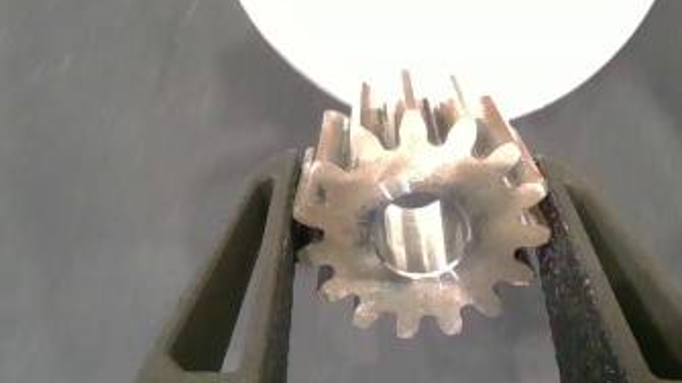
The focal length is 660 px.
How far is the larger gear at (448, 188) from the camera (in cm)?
10.4
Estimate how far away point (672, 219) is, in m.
0.23
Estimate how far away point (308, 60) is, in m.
0.20
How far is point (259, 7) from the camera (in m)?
0.19
